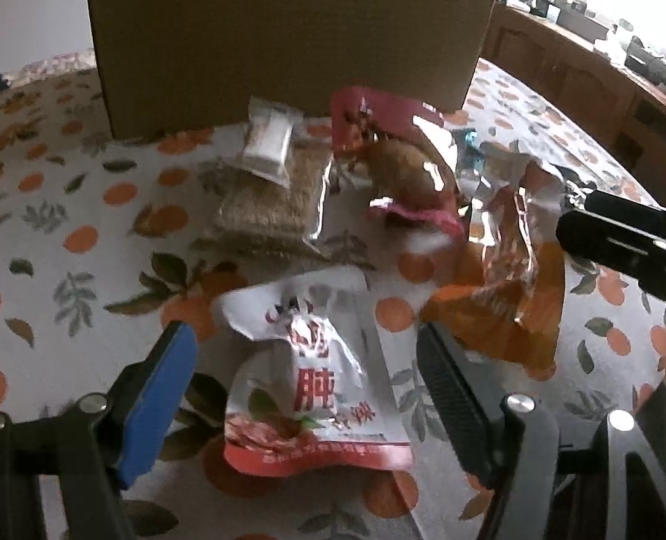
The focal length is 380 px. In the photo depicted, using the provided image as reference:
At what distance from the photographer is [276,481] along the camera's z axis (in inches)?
4.71

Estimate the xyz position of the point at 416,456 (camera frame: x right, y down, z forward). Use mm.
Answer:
(33, 73, 132)

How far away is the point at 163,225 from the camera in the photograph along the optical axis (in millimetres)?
187

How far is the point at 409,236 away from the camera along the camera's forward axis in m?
0.209

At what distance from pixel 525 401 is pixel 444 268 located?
12.6 centimetres

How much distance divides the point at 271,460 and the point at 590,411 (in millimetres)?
153

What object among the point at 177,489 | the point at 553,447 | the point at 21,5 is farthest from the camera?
the point at 21,5

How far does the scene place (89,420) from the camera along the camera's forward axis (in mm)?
65

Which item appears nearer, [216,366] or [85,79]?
[216,366]

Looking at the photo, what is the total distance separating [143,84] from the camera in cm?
20.3

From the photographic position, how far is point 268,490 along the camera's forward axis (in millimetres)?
117

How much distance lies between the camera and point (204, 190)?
0.684 ft

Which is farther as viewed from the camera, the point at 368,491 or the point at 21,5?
the point at 21,5

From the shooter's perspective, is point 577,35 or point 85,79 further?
point 577,35

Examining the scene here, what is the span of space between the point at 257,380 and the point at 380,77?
0.242 m

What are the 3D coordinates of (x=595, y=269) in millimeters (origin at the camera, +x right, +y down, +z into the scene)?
(182, 5, 217)

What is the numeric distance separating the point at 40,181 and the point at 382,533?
0.274 meters

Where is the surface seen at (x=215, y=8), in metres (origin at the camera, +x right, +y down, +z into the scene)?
(-0.069, -0.157, 0.180)

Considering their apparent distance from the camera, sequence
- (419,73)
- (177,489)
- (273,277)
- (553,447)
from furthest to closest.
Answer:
(419,73) → (273,277) → (177,489) → (553,447)

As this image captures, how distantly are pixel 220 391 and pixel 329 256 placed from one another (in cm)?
8.6

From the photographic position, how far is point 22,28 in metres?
1.118

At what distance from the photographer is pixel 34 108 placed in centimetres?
25.0

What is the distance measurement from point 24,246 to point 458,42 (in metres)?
0.347
